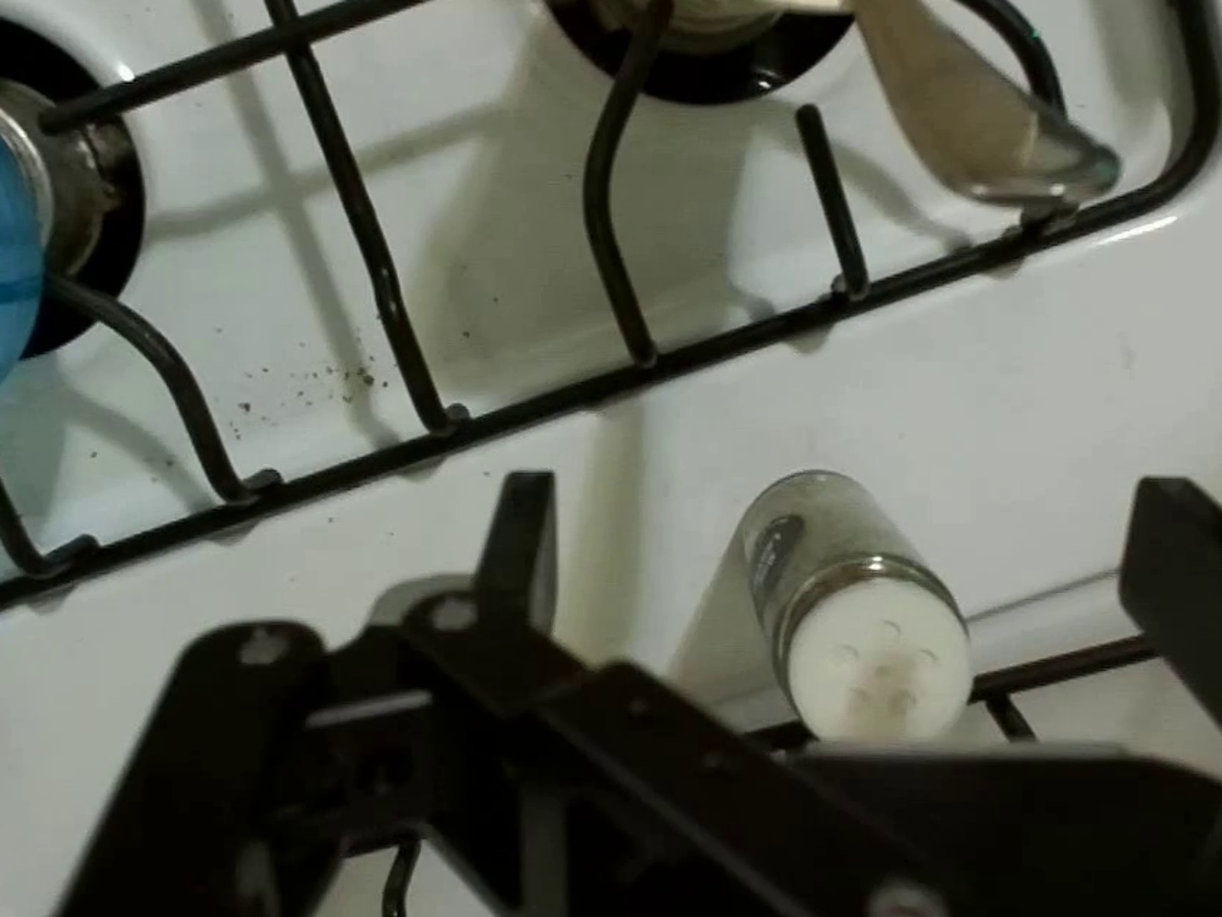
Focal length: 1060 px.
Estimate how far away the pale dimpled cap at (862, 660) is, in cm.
22.1
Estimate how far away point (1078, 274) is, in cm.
29.5
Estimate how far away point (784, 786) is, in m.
0.082
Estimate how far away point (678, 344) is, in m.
0.307
